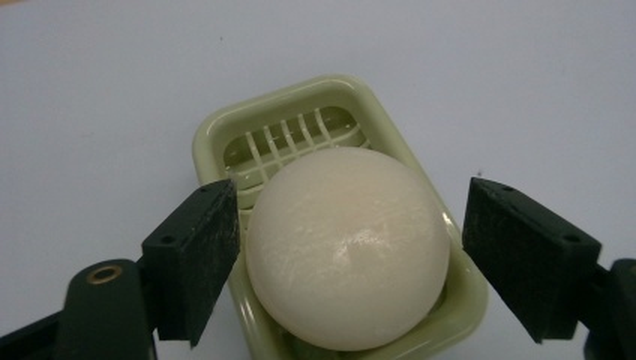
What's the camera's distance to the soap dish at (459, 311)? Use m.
0.109 m from the camera.

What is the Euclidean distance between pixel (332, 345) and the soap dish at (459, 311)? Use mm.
Best guess: 48 mm.

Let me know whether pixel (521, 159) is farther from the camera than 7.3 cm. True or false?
True.

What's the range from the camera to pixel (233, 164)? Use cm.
Depth: 15.5 cm.

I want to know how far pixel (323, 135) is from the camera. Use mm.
160 mm.

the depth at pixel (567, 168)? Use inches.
Depth: 6.6 in.

